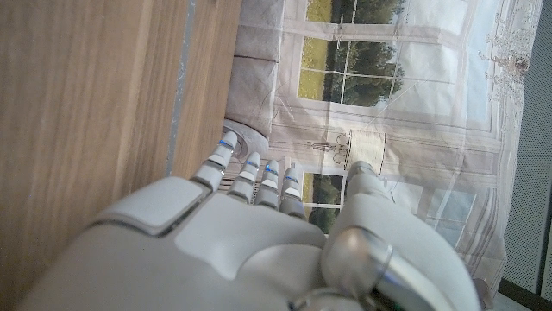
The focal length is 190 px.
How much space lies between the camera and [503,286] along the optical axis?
3.578ft

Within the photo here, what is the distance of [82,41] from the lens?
0.386 ft

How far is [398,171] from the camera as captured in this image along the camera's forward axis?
56.9 centimetres

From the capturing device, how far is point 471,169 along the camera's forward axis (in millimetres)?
543

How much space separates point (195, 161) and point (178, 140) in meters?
0.083

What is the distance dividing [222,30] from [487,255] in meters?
0.928

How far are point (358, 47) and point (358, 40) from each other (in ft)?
0.052

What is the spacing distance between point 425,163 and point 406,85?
0.697 feet

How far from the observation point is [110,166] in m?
0.154

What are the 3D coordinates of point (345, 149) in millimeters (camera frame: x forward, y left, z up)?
(552, -190, 33)

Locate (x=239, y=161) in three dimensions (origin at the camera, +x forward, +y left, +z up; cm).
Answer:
(53.2, 11.2, 0.1)

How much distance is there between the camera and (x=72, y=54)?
0.113 meters

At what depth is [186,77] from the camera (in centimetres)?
26.3

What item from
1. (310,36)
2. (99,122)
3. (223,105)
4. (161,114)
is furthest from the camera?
(310,36)

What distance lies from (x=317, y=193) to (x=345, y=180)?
0.297 ft

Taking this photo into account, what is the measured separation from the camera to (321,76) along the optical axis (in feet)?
1.745

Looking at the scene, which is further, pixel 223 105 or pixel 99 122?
pixel 223 105

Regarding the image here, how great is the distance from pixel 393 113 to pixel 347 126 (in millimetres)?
131

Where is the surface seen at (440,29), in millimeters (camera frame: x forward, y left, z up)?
(491, -412, 313)

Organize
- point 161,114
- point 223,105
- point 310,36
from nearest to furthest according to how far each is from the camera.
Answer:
point 161,114 < point 223,105 < point 310,36

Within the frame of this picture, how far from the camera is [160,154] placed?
0.226 meters

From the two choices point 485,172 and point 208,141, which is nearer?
point 208,141
